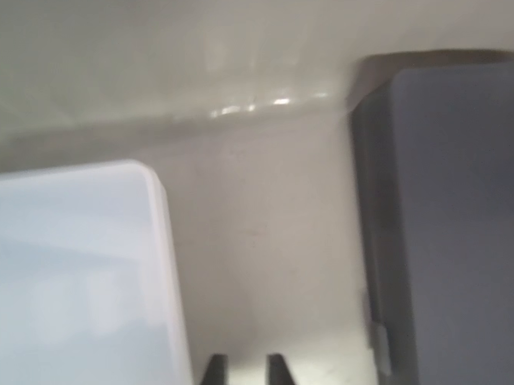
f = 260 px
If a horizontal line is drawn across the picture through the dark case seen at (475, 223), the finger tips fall below it.
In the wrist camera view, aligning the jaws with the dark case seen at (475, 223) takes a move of 9 centimetres right and 4 centimetres up.
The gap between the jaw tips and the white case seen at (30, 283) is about 8 centimetres.
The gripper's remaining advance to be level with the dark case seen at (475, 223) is 3 centimetres.
